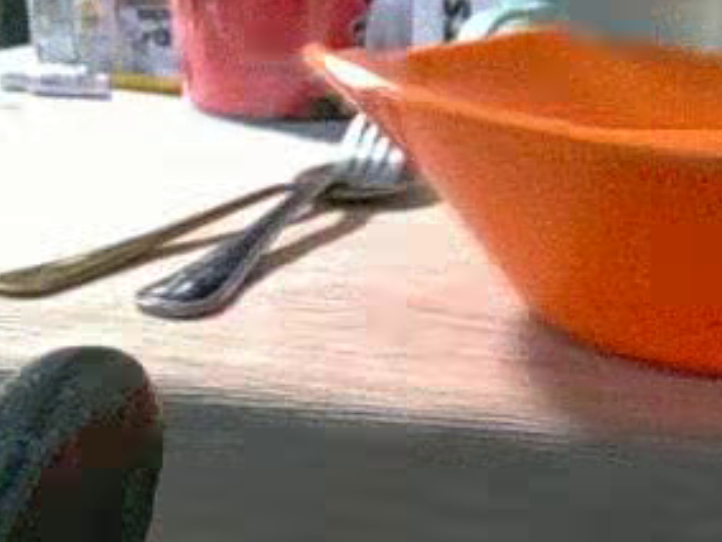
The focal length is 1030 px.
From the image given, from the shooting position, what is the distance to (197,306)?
0.241 m

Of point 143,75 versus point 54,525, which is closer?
point 54,525

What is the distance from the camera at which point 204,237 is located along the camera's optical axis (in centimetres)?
29.7

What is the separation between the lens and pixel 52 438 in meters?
0.077

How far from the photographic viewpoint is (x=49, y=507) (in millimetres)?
74

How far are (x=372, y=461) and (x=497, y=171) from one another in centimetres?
5.9

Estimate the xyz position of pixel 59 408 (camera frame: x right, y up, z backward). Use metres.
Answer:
(-0.024, -0.011, -0.082)

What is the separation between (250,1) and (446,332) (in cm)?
32.1

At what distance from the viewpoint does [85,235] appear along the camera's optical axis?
0.978 feet

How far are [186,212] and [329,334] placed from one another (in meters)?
0.114

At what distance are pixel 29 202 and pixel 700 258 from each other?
0.759 feet

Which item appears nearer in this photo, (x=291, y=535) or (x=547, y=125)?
(x=547, y=125)

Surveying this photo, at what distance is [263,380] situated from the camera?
0.666 ft

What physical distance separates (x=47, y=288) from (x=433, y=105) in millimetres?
119

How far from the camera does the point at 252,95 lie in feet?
1.731

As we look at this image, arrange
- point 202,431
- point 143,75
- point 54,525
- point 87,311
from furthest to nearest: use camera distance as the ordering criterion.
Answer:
point 143,75 > point 87,311 > point 202,431 > point 54,525

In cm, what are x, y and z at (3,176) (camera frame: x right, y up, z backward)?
(-12.8, 3.3, -37.5)

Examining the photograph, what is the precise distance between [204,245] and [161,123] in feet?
0.780

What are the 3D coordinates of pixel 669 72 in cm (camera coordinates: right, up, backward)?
(9.8, 6.2, -32.3)

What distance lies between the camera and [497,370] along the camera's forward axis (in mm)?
213

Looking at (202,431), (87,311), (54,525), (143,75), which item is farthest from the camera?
(143,75)

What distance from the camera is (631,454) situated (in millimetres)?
183

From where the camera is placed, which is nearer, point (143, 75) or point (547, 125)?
point (547, 125)
